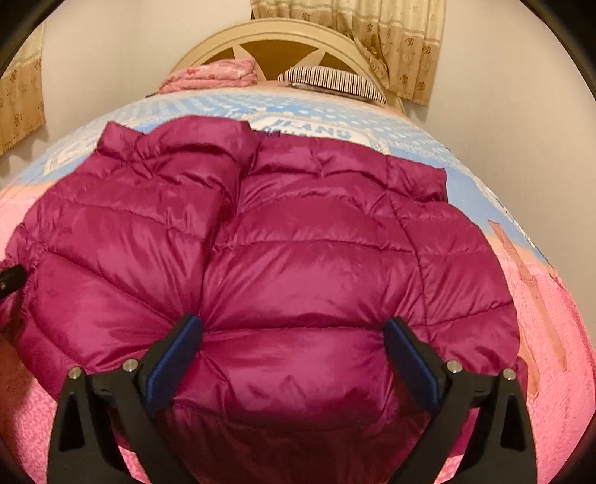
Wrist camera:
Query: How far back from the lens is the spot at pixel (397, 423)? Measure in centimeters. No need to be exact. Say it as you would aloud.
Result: eight centimetres
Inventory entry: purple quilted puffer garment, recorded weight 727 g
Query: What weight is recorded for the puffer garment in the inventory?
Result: 727 g
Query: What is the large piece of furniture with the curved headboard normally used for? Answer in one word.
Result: Sleeping
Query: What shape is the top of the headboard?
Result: The top of the headboard is a rounded arch.
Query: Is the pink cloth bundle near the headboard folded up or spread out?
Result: It is folded up.
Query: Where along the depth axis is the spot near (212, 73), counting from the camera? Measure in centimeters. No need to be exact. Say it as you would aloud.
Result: ninety-four centimetres
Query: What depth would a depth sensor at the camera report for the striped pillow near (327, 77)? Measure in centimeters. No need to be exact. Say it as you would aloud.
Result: one hundred three centimetres
